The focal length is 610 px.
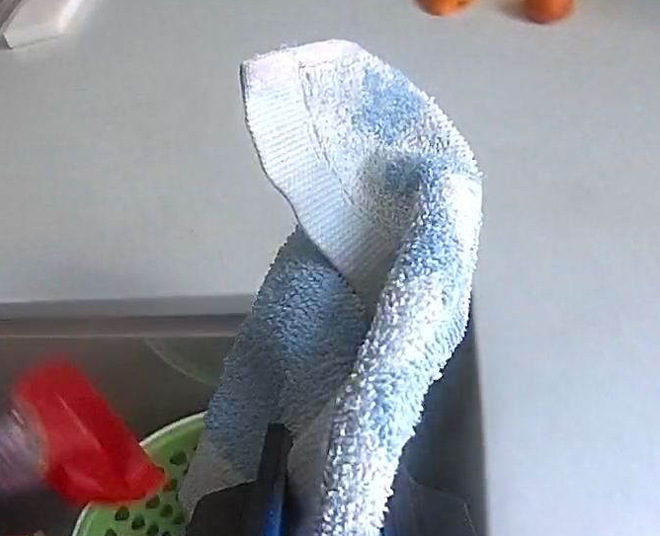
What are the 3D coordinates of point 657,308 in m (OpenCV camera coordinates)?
(0.153, 0.018, 0.255)

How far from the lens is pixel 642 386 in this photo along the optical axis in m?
0.23

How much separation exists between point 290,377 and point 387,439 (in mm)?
35

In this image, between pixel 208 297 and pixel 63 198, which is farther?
pixel 63 198

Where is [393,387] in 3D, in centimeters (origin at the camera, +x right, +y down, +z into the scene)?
(1.1, 2.0, 10.3)

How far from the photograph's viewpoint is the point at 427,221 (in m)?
0.12

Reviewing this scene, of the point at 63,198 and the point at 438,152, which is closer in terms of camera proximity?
the point at 438,152

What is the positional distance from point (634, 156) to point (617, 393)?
0.15 metres

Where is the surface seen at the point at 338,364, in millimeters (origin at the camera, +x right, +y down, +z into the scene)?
(2, 20, 125)

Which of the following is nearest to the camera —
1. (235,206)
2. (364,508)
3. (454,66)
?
(364,508)

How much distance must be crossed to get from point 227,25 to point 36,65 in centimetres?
17.2

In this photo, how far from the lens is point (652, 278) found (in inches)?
10.39

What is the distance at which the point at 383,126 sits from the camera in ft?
0.47

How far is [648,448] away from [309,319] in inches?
6.83

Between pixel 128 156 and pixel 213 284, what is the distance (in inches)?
4.86

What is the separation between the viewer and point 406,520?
0.09m

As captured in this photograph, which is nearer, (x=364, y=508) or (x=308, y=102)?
(x=364, y=508)

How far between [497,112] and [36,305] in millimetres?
285

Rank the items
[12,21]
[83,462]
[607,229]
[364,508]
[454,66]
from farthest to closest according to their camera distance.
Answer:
[12,21] → [454,66] → [607,229] → [83,462] → [364,508]

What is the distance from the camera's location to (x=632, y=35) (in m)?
0.38

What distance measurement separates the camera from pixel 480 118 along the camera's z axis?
33.9cm

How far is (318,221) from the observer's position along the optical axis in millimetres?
139

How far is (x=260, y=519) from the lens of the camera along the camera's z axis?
0.09 m
